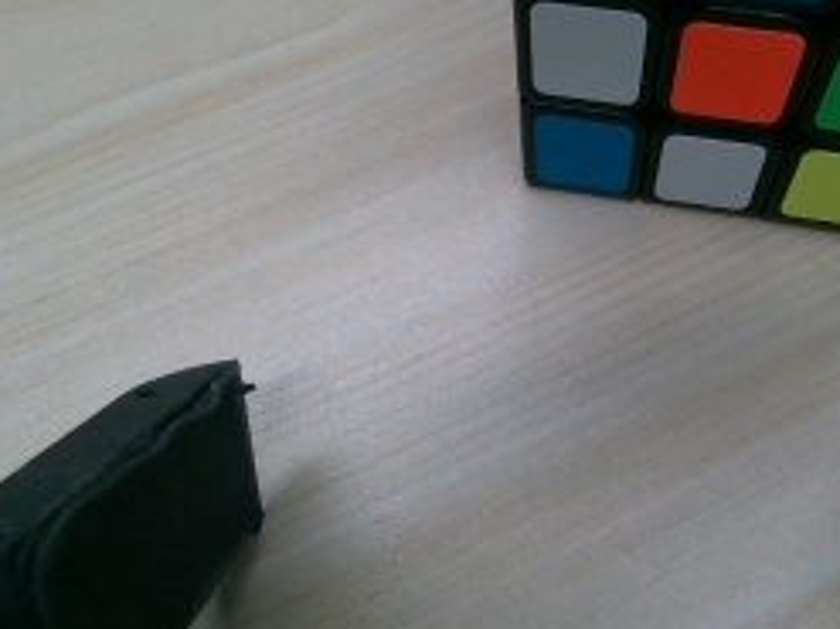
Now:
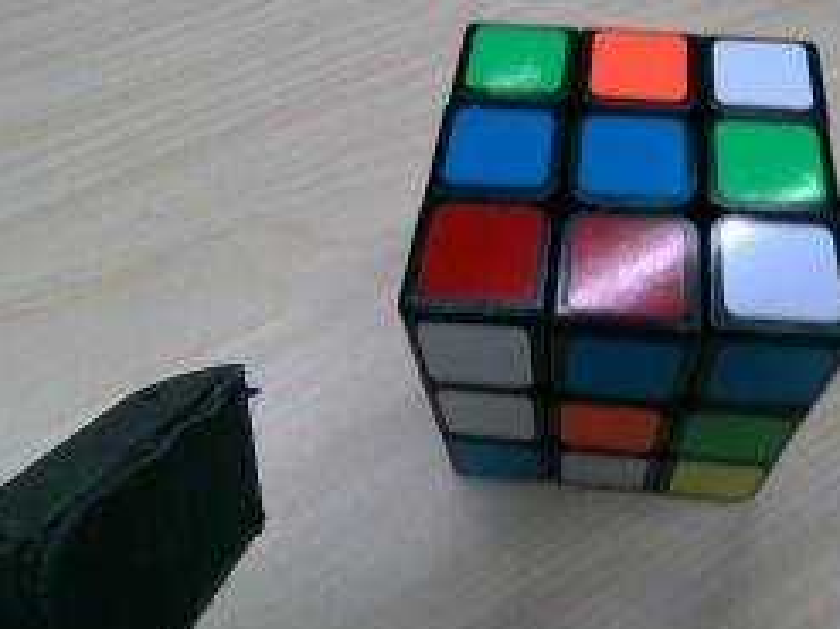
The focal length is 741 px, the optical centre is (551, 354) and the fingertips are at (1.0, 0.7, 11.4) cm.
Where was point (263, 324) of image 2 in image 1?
[313, 30]
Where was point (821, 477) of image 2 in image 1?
out of view
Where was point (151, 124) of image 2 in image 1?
out of view
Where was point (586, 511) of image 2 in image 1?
[675, 236]
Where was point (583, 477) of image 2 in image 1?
[678, 192]
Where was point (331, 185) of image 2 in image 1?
out of view
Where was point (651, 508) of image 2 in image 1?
[754, 236]
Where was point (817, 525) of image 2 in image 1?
out of view
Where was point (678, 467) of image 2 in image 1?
[802, 162]
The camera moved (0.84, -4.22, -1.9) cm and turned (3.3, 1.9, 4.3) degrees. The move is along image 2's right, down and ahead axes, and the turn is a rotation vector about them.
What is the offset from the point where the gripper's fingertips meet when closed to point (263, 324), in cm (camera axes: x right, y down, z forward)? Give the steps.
Match in image 1: (313, 30)
Lens distortion: small
With the camera's turn undone = (313, 30) rotated by (-3.3, -1.9, -4.3) degrees = (269, 95)
Shift in y = 95 - 324 = -229 px
Pixels from centre = 95 - 354 = -259 px
Depth = (focal length × move down - pixels from centre × move ahead) / shift = (741 × (-4.22) - (-259) × (-1.9)) / (-229) = (-3127.02 - 492.1) / (-229) = -3619.12 / (-229) = 15.8 cm
Right of the camera = (x - centre x) × depth / focal length = (263 - 551) × 15.8 / 741 = -6.1 cm
Down from the camera = (y - centre y) × depth / focal length = (324 - 354) × 15.8 / 741 = -0.6 cm
Offset = (right, down, depth) - fingertips = (-6.1, -0.6, 15.8) - (1.0, 0.7, 11.4) = (-7.1, -1.3, 4.4) cm
Between the fingers? no
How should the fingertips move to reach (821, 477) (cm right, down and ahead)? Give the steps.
Match in image 1: out of view, so can't triangulate
Depth by eye ≈ 13.9 cm
Right of the camera = (x - centre x) × depth / focal length = (821 - 551) × 13.9 / 741 = 5.1 cm
Down from the camera = (y - centre y) × depth / focal length = (477 - 354) × 13.9 / 741 = 2.3 cm
Offset = (right, down, depth) - fingertips = (5.1, 2.3, 13.9) - (1.0, 0.7, 11.4) = (4.1, 1.6, 2.5) cm
Between the fingers? no
